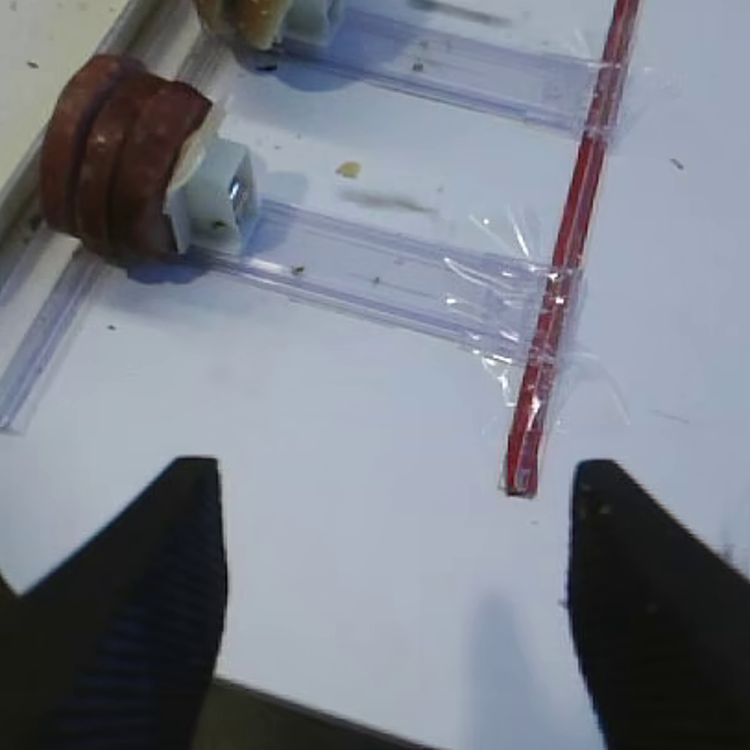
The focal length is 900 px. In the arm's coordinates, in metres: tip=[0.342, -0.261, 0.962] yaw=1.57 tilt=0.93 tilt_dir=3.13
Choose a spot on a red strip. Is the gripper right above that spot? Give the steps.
Red strip: at (527, 435)
Where the gripper would land: (383, 663)
Offset right in the image ≈ 0.048 m
Offset up in the image ≈ 0.071 m
Image right, in the arm's axes = (cos(yaw), sin(yaw)) = (cos(1.57), sin(1.57)) = (0.001, 1.000)
Image up, in the arm's axes = (-sin(yaw), cos(yaw)) = (-1.000, 0.001)
Move = offset right × image right + offset up × image up = 0.048 × (0.001, 1.000) + 0.071 × (-1.000, 0.001) = (-0.071, 0.048) m
Goal = tip + move = (0.342, -0.261) + (-0.071, 0.048) = (0.271, -0.213) m
Distance to move = √((-0.071)² + 0.048²) = 0.086 m
Lined up (within 0.02 m)? 0.086 ≥ 0.02, so no
